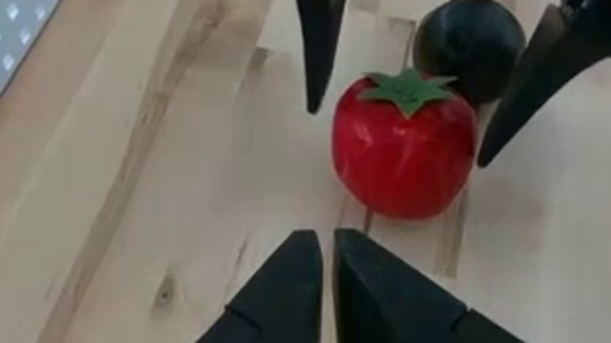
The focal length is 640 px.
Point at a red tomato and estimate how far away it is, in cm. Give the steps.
Pixel: (404, 122)
Edge pixels: (405, 73), (405, 218)
Size in pixels = 218 - 73 = 145 px
Real size ≈ 6.5 cm
Depth = focal length · real size / size in pixels = 640 · 6.5 / 145 = 28.7 cm
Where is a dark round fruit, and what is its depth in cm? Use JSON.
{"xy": [469, 36], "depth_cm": 31.2}
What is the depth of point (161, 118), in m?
0.346
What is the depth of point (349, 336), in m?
0.091
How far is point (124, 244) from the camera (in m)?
0.307
